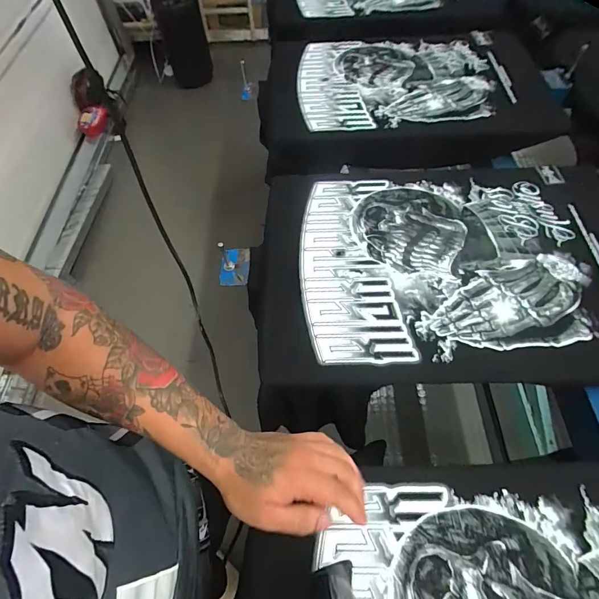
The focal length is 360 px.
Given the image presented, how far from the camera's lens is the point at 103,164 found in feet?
5.56

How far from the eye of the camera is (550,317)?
0.52 metres

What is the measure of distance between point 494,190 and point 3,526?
0.75 meters

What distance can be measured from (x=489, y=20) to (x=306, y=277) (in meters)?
1.16

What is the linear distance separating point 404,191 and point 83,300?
1.796ft

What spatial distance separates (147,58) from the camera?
7.048 feet

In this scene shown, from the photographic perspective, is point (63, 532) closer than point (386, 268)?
Yes

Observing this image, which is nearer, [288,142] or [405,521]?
[405,521]

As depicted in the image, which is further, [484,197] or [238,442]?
[484,197]

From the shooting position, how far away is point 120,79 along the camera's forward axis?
1.91 m

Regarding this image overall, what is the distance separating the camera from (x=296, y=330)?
519 mm

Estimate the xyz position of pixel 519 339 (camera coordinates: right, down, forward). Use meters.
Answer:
(0.303, 0.055, 0.501)

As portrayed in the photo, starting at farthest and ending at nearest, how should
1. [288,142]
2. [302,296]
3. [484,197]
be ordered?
[288,142]
[484,197]
[302,296]

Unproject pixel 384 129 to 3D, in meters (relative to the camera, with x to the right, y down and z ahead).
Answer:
(0.178, -0.358, 0.765)

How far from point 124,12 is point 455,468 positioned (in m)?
2.40

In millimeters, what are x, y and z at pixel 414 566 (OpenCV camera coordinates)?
(120, 279, 380)

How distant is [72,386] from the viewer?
0.32 metres

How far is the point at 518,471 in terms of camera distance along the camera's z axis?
0.42 metres

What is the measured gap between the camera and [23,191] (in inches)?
63.86

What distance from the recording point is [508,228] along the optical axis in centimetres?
60.6

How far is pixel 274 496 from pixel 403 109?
0.79 m

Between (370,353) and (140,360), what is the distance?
0.29 metres

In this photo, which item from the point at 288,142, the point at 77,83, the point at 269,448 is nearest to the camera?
the point at 269,448
